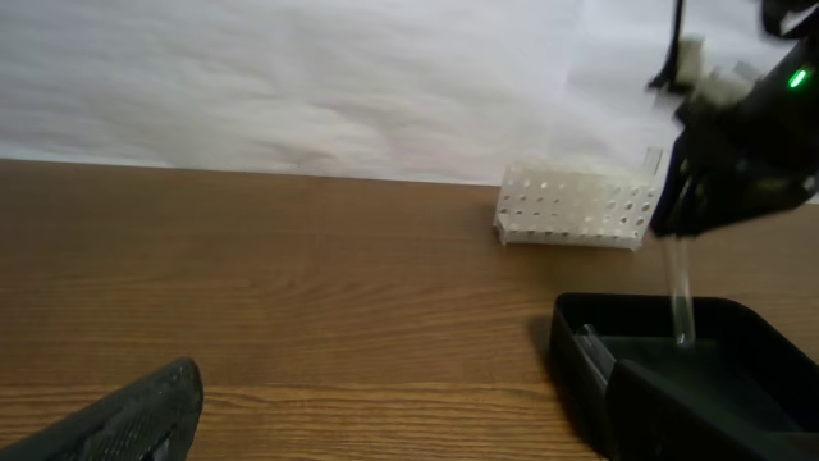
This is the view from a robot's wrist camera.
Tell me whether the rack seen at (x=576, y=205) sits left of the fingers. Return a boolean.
False
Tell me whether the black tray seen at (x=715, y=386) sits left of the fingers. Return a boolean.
False
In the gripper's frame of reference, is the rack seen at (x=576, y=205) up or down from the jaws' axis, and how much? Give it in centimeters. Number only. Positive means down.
11.4
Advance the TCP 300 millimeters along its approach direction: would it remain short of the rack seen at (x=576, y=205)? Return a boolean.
True
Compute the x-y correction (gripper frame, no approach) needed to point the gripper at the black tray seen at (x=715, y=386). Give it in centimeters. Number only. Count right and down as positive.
[25.1, 18.6]
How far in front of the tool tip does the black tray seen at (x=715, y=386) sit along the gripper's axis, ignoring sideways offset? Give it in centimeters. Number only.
18.0
